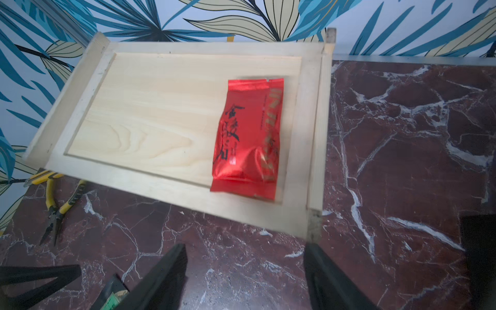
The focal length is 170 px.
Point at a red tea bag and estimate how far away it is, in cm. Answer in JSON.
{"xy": [245, 169], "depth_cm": 14.1}
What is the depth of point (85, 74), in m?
0.232
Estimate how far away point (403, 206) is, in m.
0.309
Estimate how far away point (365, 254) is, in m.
0.297
